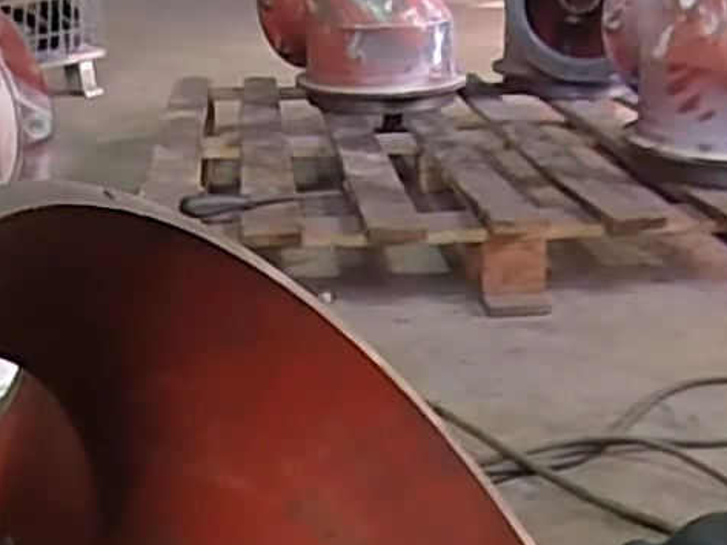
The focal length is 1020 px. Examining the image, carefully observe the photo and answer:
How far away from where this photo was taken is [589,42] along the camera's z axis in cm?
204.9

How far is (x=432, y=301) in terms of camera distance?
1.404 metres

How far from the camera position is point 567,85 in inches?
80.41

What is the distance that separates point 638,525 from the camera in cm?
91.5

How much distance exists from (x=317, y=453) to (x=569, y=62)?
1674mm

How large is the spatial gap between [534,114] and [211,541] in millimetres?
1841

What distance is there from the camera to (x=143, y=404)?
0.451m

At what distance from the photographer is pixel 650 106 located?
1.471 meters

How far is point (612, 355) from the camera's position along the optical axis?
1252 millimetres

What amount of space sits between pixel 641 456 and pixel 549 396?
0.454ft

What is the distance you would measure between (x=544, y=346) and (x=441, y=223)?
221mm

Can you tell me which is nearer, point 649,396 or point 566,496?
point 566,496

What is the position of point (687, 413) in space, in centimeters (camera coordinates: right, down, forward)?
(35.1, 15.2, 110.2)

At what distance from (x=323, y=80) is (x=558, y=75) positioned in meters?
0.482

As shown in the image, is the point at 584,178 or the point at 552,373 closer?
the point at 552,373

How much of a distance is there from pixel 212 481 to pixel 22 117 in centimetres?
64.6

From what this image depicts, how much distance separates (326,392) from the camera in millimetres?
461

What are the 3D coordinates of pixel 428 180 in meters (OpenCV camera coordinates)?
(0.113, -0.161, 1.764)

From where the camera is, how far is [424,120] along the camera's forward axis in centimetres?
191.1

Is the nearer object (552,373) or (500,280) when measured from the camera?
(552,373)

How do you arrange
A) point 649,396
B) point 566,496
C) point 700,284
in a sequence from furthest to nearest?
point 700,284
point 649,396
point 566,496

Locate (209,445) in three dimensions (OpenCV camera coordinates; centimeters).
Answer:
(-7.0, 7.9, 47.6)

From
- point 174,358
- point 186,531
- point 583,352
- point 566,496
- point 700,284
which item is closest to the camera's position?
point 174,358
